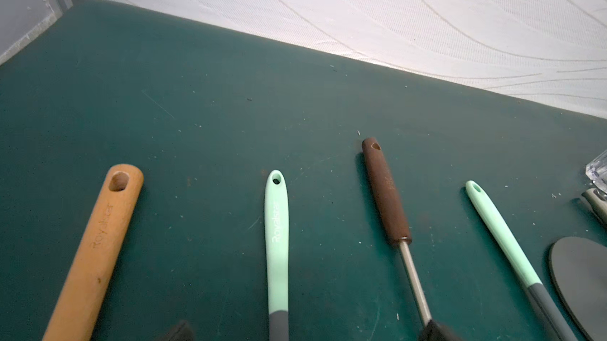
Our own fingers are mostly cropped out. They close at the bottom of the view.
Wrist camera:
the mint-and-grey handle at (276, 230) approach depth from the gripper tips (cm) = 9
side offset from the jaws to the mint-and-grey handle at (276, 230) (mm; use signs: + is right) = -24
